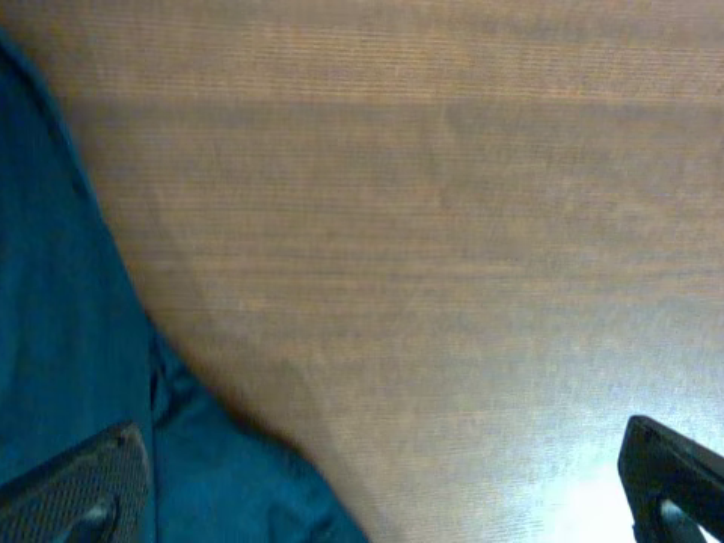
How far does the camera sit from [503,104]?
249 millimetres

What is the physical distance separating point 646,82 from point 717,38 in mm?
49

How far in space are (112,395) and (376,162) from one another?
159 mm

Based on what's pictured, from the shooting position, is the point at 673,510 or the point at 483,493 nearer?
the point at 673,510

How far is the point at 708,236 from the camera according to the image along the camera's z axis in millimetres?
253

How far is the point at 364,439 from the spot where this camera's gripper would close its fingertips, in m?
0.155

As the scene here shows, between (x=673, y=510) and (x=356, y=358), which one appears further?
(x=356, y=358)

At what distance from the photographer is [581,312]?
0.817 ft

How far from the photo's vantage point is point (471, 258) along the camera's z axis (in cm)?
24.7

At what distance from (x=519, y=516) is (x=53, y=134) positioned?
0.283m

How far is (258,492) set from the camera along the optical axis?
0.216 metres

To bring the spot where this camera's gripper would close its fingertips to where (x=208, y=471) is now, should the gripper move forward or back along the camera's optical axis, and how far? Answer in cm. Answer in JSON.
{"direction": "forward", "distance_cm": 11.7}

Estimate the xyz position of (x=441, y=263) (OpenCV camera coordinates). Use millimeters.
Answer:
(40, -4, 246)

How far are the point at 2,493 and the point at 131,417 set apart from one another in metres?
0.152

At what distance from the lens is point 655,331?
9.88 inches

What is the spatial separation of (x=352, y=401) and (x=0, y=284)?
0.160 meters

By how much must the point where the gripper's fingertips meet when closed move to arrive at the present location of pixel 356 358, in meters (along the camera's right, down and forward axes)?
(-0.006, 0.009, 0.148)

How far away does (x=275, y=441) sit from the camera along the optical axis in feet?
0.787

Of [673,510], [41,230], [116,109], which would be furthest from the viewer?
[116,109]

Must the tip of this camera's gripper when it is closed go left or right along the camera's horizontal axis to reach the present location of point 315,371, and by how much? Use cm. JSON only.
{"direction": "left", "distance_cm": 2.6}

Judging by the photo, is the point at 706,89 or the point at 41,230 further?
the point at 706,89

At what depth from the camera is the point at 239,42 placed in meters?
0.242

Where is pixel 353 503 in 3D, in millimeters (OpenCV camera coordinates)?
(-4, 114, 241)

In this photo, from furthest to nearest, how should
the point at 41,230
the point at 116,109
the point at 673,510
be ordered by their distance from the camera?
the point at 116,109 → the point at 41,230 → the point at 673,510

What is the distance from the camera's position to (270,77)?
0.243 metres

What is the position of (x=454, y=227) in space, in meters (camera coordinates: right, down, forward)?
(0.047, -0.022, 0.246)

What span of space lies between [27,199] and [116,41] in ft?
0.289
